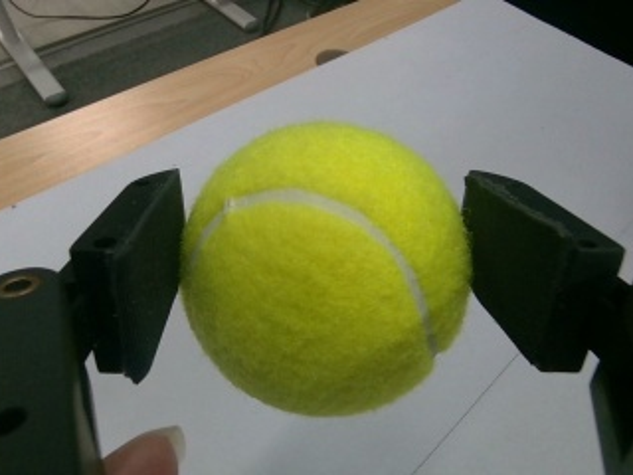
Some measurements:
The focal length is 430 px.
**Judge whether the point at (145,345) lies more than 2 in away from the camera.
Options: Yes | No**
Yes

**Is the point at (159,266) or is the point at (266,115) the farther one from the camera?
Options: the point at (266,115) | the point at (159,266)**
the point at (266,115)

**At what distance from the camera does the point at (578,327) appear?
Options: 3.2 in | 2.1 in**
3.2 in

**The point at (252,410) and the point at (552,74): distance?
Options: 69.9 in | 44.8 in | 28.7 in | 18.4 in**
18.4 in

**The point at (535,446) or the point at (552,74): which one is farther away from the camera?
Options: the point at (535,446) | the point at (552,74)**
the point at (552,74)

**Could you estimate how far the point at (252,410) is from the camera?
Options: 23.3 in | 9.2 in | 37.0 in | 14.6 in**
9.2 in

